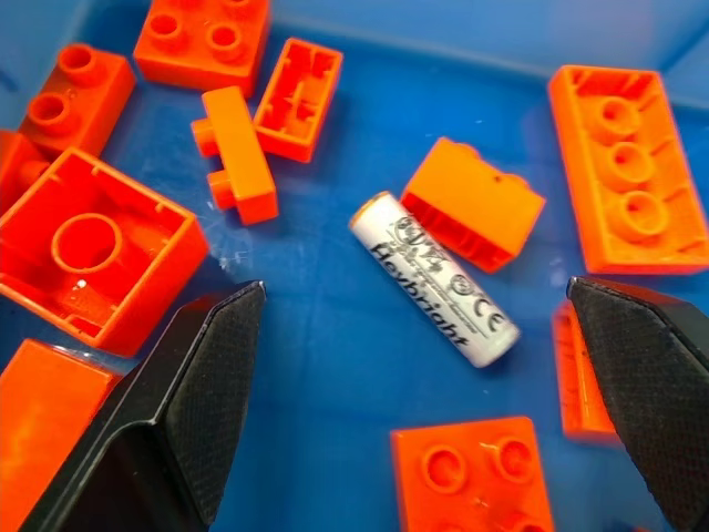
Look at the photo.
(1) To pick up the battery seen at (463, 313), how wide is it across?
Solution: 0.014 metres
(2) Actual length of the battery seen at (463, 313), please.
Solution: 0.051 metres
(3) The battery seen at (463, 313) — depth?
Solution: 0.107 metres
